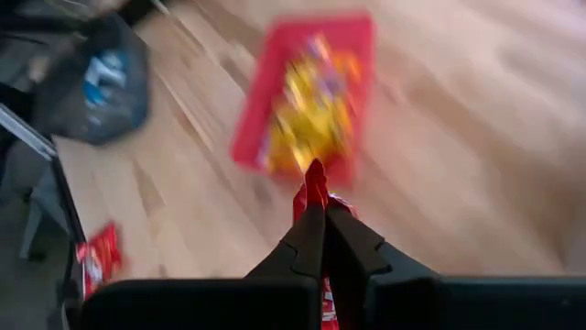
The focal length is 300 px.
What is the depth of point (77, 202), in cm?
46.2
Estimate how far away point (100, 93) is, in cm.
48.4
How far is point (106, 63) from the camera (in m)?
0.502
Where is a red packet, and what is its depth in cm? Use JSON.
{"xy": [98, 252], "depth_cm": 39.4}
